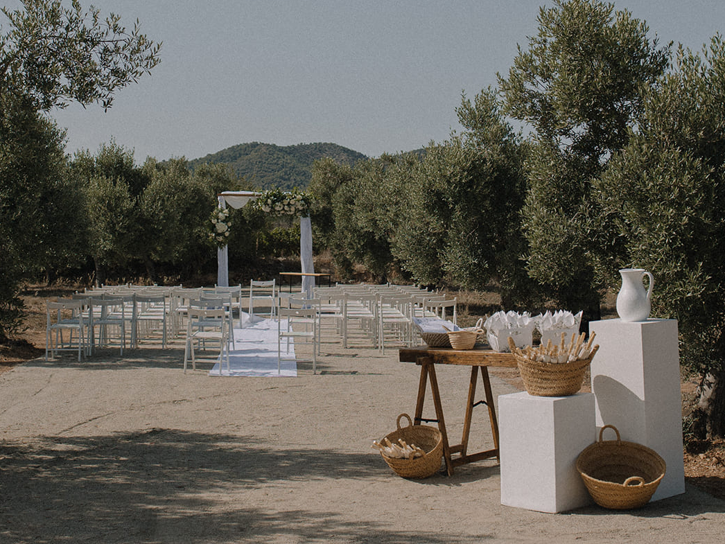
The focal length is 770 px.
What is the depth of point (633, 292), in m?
5.070
